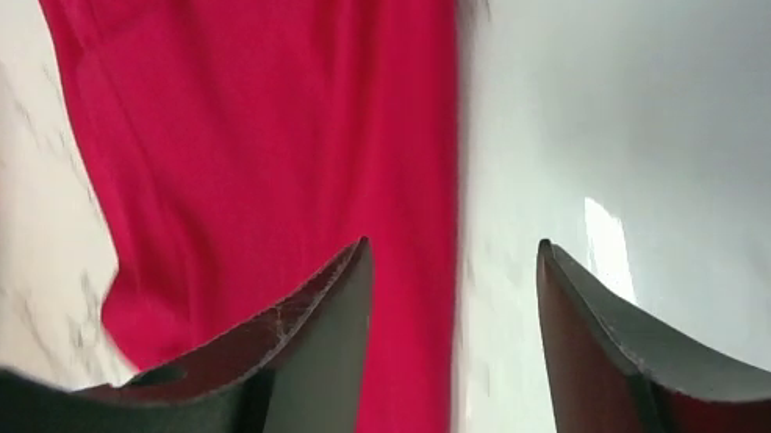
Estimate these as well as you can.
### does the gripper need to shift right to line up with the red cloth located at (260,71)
no

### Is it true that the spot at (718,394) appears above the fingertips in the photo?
No.

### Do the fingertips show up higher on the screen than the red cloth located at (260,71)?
No.

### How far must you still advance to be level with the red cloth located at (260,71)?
Roughly 0.107 m ahead of the tips.

